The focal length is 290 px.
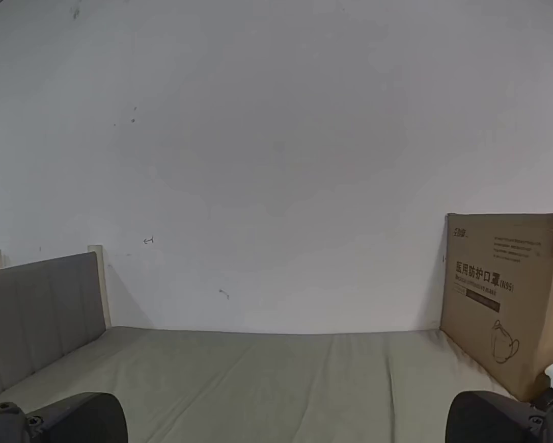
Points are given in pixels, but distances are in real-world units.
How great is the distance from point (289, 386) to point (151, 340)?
62.9cm

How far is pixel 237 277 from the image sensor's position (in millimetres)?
1143

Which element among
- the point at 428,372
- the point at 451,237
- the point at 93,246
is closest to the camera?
the point at 428,372

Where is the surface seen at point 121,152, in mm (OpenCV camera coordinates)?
(-699, -330, 1186)

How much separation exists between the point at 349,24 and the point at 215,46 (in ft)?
1.97

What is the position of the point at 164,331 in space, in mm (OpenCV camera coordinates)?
(-490, 463, 1128)

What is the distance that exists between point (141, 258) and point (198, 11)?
1.21 meters

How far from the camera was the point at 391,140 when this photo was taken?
1.09 m

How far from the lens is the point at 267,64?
1134 mm

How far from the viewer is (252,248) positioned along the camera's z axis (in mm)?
1139

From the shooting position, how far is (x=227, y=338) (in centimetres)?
105.5

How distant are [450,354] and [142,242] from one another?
4.262 ft

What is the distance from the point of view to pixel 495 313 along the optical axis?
0.69 m

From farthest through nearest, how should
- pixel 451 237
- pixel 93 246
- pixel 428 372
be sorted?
pixel 93 246 → pixel 451 237 → pixel 428 372

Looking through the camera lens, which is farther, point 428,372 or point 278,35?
point 278,35

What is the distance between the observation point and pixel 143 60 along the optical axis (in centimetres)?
118.5

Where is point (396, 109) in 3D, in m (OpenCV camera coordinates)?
(0.486, -0.473, 1.082)

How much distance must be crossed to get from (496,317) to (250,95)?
1.21 meters

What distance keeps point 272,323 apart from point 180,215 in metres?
0.59

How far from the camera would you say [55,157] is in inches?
48.01

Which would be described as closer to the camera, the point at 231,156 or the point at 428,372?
the point at 428,372

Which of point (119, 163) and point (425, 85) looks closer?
point (425, 85)

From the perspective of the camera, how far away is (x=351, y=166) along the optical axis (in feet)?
3.63
